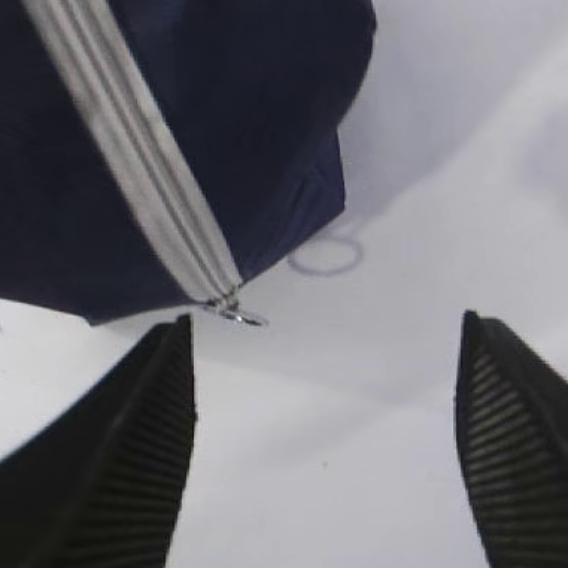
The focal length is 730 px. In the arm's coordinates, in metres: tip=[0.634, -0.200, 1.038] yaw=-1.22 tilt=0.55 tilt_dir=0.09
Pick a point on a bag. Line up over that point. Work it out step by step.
Bag: pixel (108, 73)
Going straight down, the gripper lands at: (239, 313)
Offset right in the image ≈ -0.038 m
Offset up in the image ≈ 0.054 m
Image right, in the arm's axes = (cos(yaw), sin(yaw)) = (cos(-1.22), sin(-1.22)) = (0.344, -0.939)
Image up, in the arm's axes = (-sin(yaw), cos(yaw)) = (0.939, 0.344)
Move = offset right × image right + offset up × image up = -0.038 × (0.344, -0.939) + 0.054 × (0.939, 0.344) = (0.038, 0.054) m
New position = tip + move = (0.634, -0.200) + (0.038, 0.054) = (0.672, -0.146) m
Length of the move = √(0.038² + 0.054²) = 0.066 m
Lined up before the move (within 0.02 m)? 0.066 ≥ 0.02, so no
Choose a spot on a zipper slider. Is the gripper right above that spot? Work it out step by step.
Zipper slider: pixel (233, 312)
Going straight down, the gripper lands at: (239, 313)
Offset right in the image ≈ -0.002 m
Offset up in the image ≈ 0.000 m
Image right, in the arm's axes = (cos(yaw), sin(yaw)) = (cos(-1.22), sin(-1.22)) = (0.344, -0.939)
Image up, in the arm's axes = (-sin(yaw), cos(yaw)) = (0.939, 0.344)
Move = offset right × image right + offset up × image up = -0.002 × (0.344, -0.939) + 0.000 × (0.939, 0.344) = (-0.001, 0.002) m
New position = tip + move = (0.634, -0.200) + (-0.001, 0.002) = (0.633, -0.198) m
Length of the move = √((-0.001)² + 0.002²) = 0.002 m
Lined up (within 0.02 m)? 0.002 < 0.02, so yes
